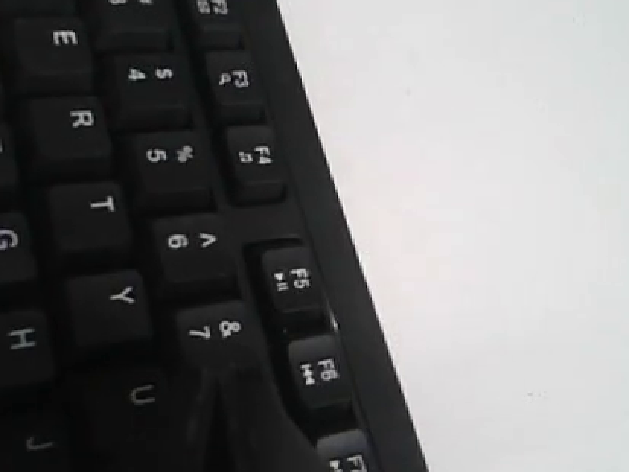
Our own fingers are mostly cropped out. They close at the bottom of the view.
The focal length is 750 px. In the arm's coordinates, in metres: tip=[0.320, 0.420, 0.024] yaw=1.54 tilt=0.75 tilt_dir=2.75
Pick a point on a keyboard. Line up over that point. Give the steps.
Keyboard: at (26, 181)
Going straight down, the gripper lands at: (192, 465)
Error right in the picture ≈ -0.033 m
Error up in the picture ≈ 0.051 m
Picture right, in the arm's axes = (cos(yaw), sin(yaw)) = (cos(1.54), sin(1.54)) = (0.031, 1.000)
Picture up, in the arm's axes = (-sin(yaw), cos(yaw)) = (-1.000, 0.031)
Move = error right · picture right + error up · picture up = -0.033 · (0.031, 1.000) + 0.051 · (-1.000, 0.031) = (-0.052, -0.031) m
Target = tip + move = (0.320, 0.420) + (-0.052, -0.031) = (0.268, 0.389) m
Distance to move = √((-0.052)² + (-0.031)²) = 0.061 m
Lined up before the move (within 0.02 m)? 0.061 ≥ 0.02, so no
